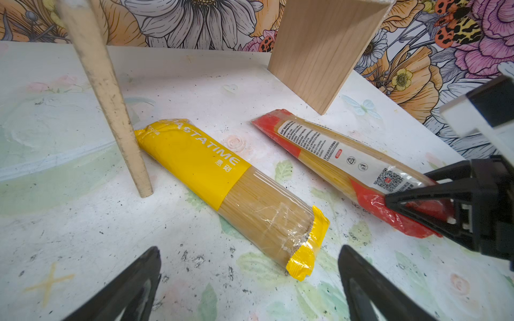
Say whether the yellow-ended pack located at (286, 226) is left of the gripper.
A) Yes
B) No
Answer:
B) No
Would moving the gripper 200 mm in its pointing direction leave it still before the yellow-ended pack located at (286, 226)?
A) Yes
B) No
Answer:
B) No
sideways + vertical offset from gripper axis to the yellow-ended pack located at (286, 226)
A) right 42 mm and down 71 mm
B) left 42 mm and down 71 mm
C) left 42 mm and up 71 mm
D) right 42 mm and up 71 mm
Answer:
A) right 42 mm and down 71 mm
